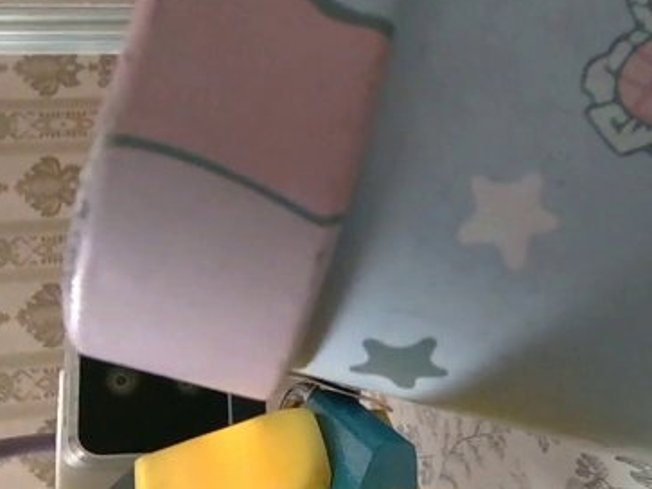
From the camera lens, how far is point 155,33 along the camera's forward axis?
6.4 centimetres

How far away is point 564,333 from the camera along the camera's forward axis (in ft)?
0.243

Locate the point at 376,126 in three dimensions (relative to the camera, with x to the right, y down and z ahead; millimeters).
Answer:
(5, -11, 67)

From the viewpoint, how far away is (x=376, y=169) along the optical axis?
6.9cm

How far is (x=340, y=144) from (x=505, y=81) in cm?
1.7

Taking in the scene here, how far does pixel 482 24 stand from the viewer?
0.065 m

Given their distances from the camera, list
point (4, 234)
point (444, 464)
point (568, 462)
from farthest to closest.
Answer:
1. point (4, 234)
2. point (444, 464)
3. point (568, 462)

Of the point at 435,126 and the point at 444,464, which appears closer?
the point at 435,126

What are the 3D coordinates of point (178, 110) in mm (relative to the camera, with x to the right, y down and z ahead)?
(-13, -12, 65)

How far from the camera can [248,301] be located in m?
0.074

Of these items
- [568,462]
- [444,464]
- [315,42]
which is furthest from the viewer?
[444,464]

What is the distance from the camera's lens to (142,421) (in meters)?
0.192

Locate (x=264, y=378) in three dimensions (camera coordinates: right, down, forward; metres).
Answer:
(-0.007, 0.015, 0.081)

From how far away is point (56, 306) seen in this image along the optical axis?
77.1 cm

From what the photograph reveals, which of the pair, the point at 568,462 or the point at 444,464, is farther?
the point at 444,464

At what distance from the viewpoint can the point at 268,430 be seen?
0.388 feet

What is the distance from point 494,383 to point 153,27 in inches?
2.04

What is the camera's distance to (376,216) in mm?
71

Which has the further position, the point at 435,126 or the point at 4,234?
the point at 4,234

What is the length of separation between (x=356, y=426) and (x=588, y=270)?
5.3 centimetres

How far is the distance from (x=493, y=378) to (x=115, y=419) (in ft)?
0.446
